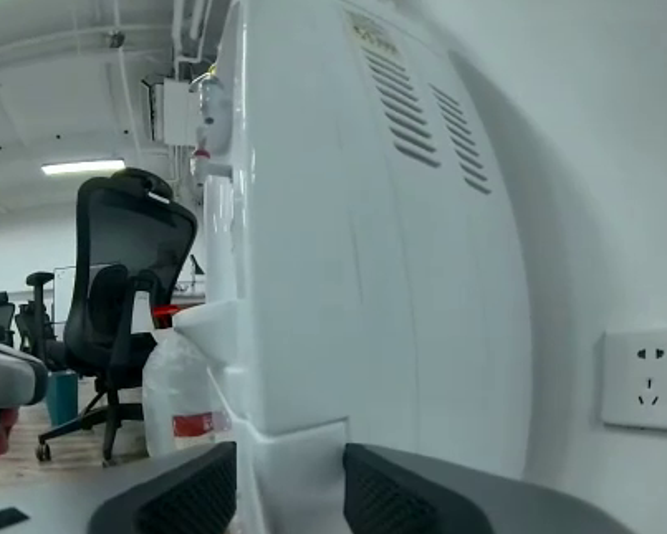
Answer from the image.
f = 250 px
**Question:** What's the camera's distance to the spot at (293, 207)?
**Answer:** 10.8 centimetres

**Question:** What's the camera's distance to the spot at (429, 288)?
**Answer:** 14.1 centimetres

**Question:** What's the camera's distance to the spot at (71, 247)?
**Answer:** 280.6 centimetres

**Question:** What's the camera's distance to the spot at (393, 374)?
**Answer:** 11.2 centimetres

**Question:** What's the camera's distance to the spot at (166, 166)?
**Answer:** 335.5 centimetres

